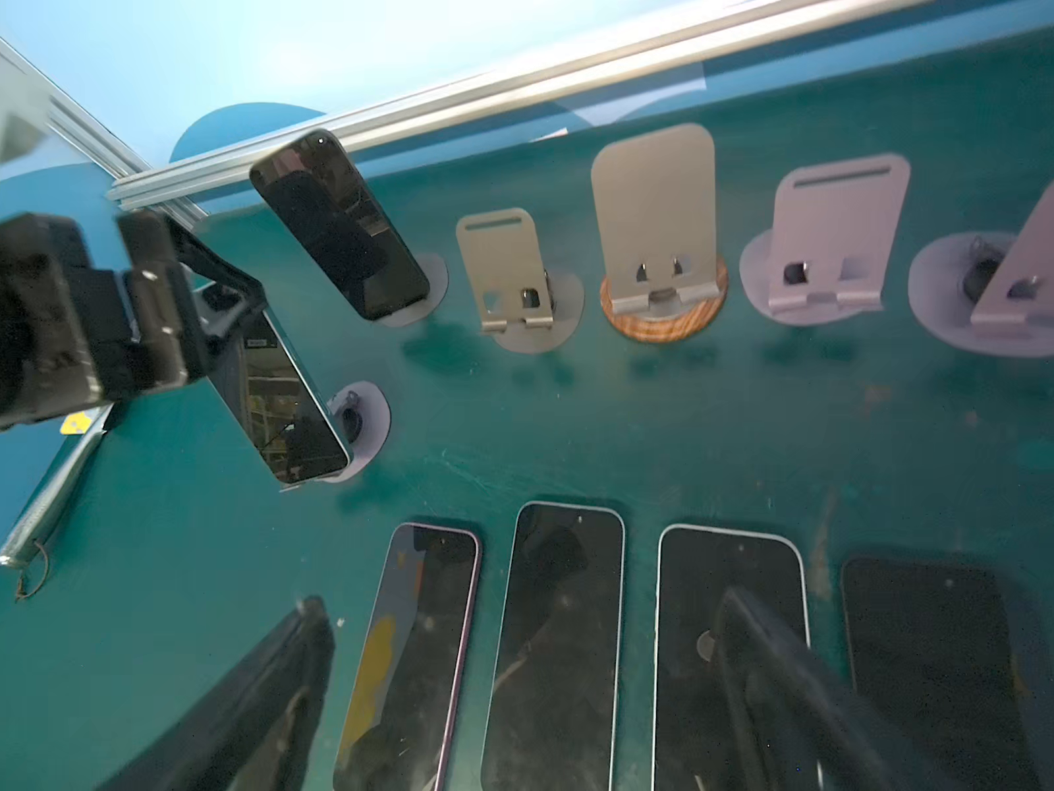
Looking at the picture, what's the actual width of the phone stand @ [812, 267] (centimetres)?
Around 6.4 cm

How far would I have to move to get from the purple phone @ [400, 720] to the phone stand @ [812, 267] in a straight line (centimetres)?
Around 35.3 cm

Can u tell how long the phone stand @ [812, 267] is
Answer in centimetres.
Around 10.3 cm

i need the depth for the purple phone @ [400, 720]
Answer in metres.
Around 0.267 m

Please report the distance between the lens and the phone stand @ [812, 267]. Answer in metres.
Around 0.263 m

